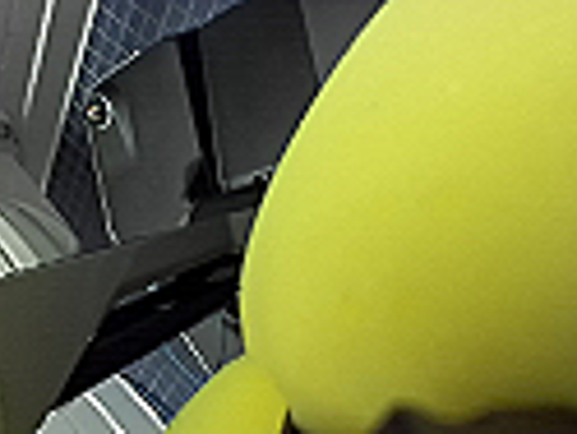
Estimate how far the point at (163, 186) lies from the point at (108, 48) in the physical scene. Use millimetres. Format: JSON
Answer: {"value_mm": 589}
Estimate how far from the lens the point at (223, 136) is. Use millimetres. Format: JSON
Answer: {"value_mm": 574}
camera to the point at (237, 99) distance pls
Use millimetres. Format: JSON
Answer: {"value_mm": 562}
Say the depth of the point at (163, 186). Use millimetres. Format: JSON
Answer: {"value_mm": 603}
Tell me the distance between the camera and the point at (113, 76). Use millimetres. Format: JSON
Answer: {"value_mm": 629}
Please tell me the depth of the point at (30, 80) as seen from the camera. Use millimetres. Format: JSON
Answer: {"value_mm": 987}
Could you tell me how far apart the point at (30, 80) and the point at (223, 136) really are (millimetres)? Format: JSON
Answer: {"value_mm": 728}
